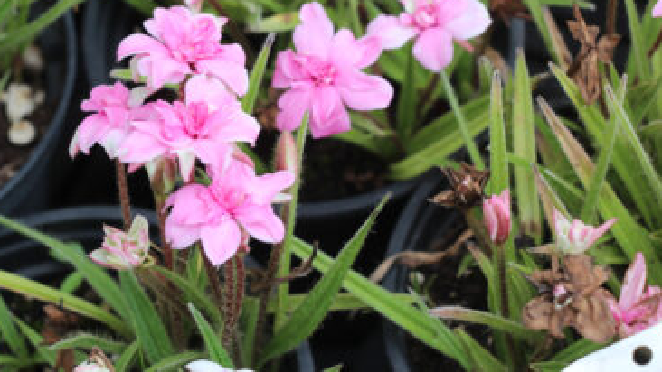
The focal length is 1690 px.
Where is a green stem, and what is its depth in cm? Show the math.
Location: (290, 228)
Opposite edges: (274, 331), (304, 114)
Apparent span = √((304 − 274)² + (331 − 114)²) = 219 px
True span ≈ 4.9 cm
Depth = focal length × true span ÷ apparent span = 1690 × 4.9 ÷ 219 = 37.8 cm
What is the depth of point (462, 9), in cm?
38.0
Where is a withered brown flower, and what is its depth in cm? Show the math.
Location: (590, 56)
Opposite edges: (576, 4), (592, 102)
Apparent span = √((592 − 576)² + (102 − 4)²) = 99 px
True span ≈ 2.2 cm
Depth = focal length × true span ÷ apparent span = 1690 × 2.2 ÷ 99 = 37.6 cm
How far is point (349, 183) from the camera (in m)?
0.450
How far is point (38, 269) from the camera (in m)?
0.425
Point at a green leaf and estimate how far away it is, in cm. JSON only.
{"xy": [2, 280], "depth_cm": 39.2}
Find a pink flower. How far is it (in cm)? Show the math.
Location: (190, 129)
Opposite edges: (118, 152), (248, 114)
Apparent span = √((248 − 118)² + (152 − 114)²) = 135 px
True span ≈ 2.6 cm
Depth = focal length × true span ÷ apparent span = 1690 × 2.6 ÷ 135 = 32.5 cm
